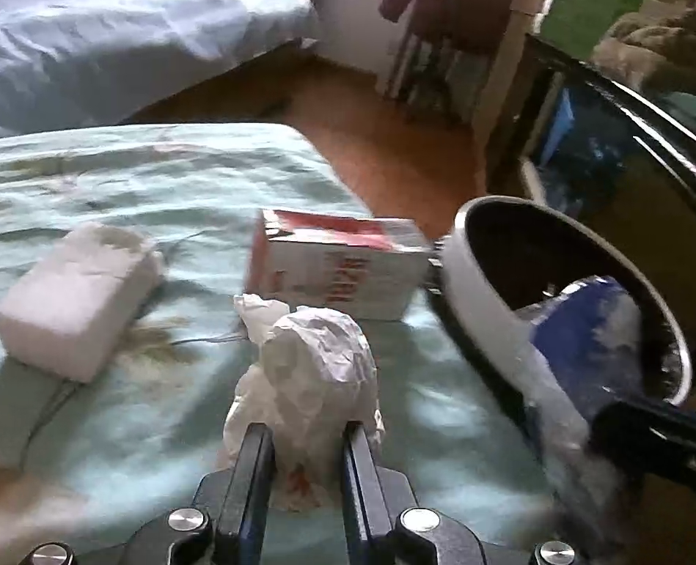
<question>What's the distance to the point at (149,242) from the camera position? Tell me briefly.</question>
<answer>Its depth is about 0.202 meters.</answer>
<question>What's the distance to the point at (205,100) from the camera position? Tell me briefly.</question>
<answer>Its depth is about 1.052 meters.</answer>
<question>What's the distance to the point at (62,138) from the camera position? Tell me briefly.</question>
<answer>Its depth is about 0.310 meters.</answer>
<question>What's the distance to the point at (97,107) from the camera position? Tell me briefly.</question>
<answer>Its depth is about 0.629 meters.</answer>
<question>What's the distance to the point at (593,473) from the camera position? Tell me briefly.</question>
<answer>Its depth is about 0.123 meters.</answer>
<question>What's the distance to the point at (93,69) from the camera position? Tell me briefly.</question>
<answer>Its depth is about 0.578 meters.</answer>
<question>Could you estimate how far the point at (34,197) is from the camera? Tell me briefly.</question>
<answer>Around 0.248 meters.</answer>
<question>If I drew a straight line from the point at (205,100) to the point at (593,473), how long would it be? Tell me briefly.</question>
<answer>1.155 meters or so.</answer>
